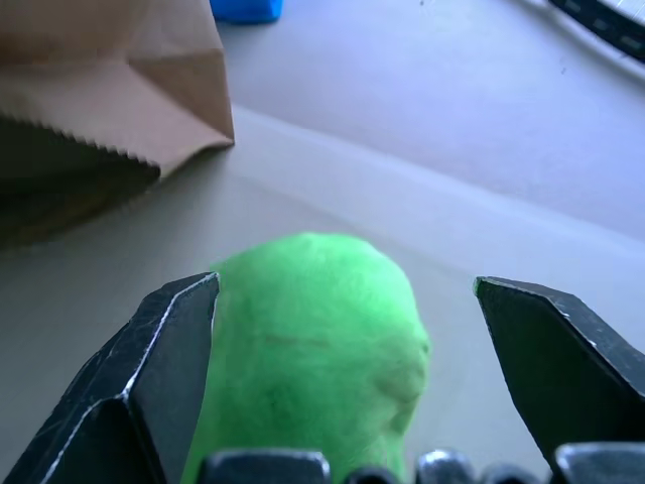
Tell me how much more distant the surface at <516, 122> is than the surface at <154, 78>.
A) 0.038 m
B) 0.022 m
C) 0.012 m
A
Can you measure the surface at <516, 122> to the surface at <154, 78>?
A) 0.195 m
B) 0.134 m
A
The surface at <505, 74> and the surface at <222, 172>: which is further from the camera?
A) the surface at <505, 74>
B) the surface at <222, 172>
A
